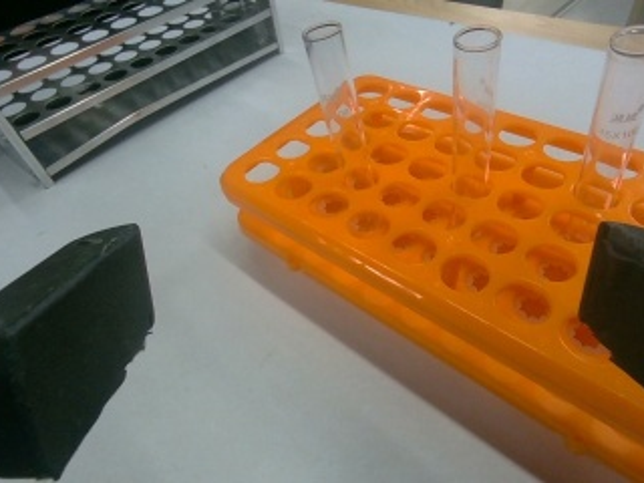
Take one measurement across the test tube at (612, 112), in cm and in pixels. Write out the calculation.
Actual size ≈ 1.4 cm
Edge pixels: (596, 107), (640, 121)
Apparent size = √((640 − 596)² + (121 − 107)²) = 46 px
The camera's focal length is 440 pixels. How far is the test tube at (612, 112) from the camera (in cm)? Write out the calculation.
Depth = focal length × actual size / apparent size = 440 × 1.4 / 46 = 13.4 cm
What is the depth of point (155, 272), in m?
0.245
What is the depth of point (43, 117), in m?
0.294
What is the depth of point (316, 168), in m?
0.221
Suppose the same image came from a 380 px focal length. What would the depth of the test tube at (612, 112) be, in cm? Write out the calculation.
Depth = focal length × actual size / apparent size = 380 × 1.4 / 46 = 11.6 cm
